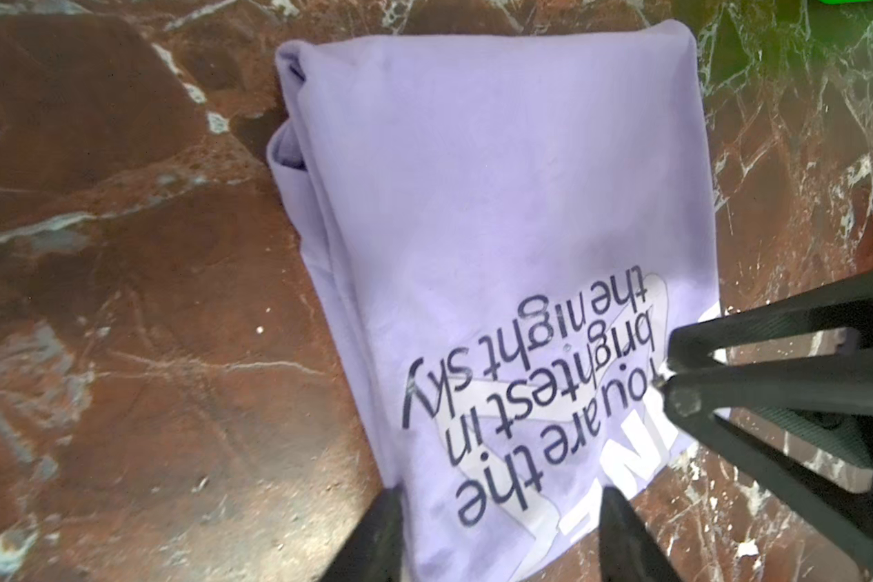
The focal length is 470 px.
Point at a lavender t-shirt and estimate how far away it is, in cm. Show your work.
Position in the image: (491, 172)
Endpoints: (473, 37), (538, 570)
Span in pixels = √((538 - 473)² + (570 - 37)²) = 537 px
Physical span ≈ 18.4 cm
Depth = focal length · physical span / span in pixels = 470 · 18.4 / 537 = 16.1 cm
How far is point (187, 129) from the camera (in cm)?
13.9
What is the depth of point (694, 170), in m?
0.23
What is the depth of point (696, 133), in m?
0.23
